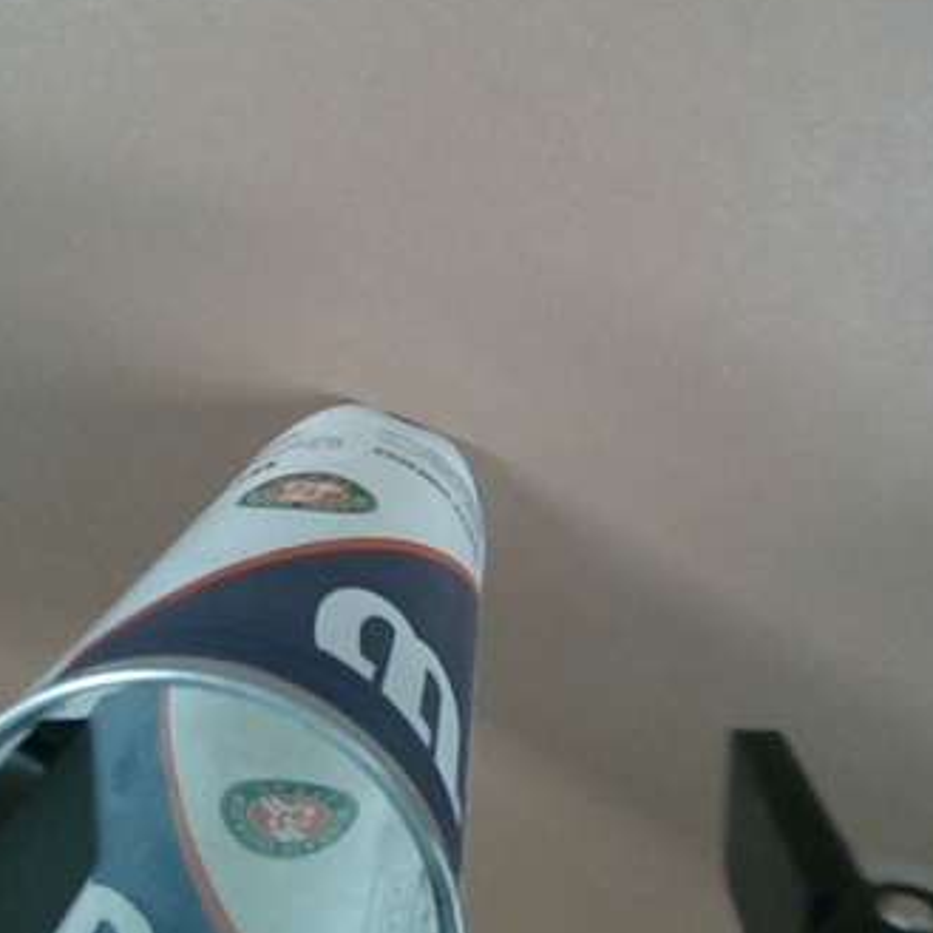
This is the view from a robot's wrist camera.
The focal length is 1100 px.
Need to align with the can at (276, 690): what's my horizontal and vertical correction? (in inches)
Left by 0.7 inches, then up by 0.9 inches.
